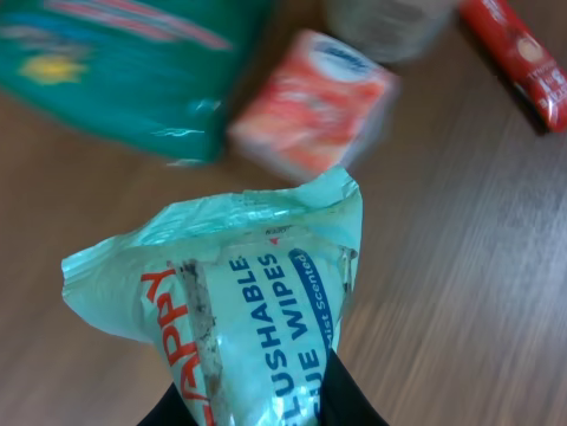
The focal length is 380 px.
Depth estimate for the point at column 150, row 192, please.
0.203 metres
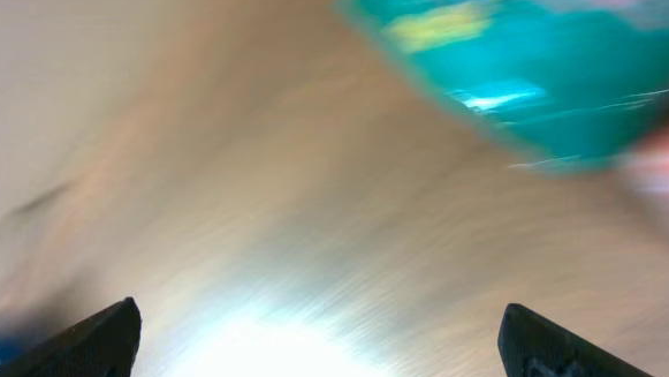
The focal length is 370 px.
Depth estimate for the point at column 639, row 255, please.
0.154 metres
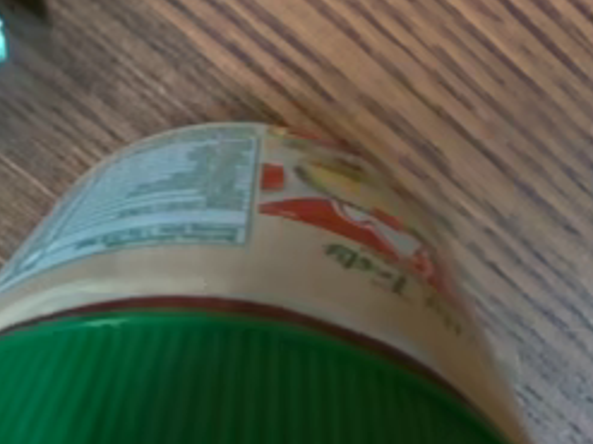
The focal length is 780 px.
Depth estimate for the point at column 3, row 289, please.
0.077 metres
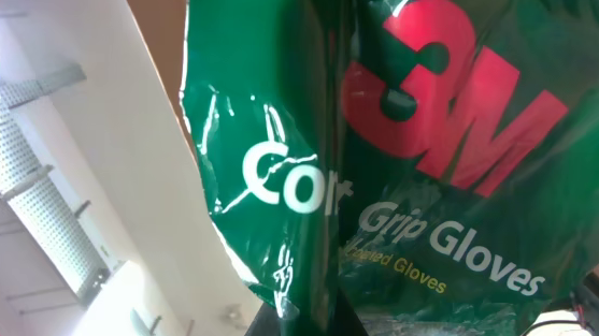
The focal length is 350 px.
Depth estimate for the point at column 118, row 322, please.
2.268 metres
